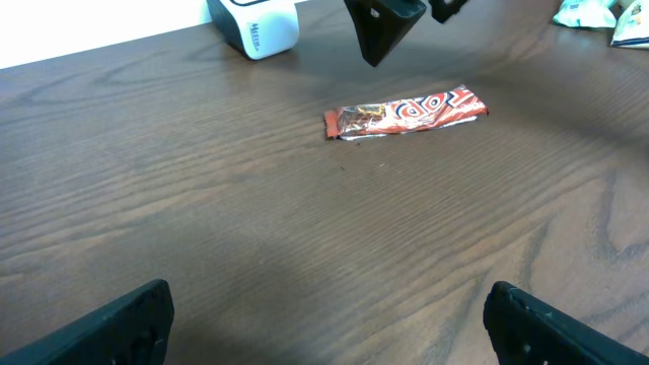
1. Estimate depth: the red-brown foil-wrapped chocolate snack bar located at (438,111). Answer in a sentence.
Judging by eye, the red-brown foil-wrapped chocolate snack bar located at (438,111) is 34.9cm from the camera.
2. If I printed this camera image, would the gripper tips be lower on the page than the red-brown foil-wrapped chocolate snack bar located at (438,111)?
Yes.
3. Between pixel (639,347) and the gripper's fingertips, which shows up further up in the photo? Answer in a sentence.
In the photo, the gripper's fingertips appear further up.
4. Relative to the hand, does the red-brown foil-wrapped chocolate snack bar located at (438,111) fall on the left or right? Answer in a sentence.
Relative to my fingers, the red-brown foil-wrapped chocolate snack bar located at (438,111) is on my right.
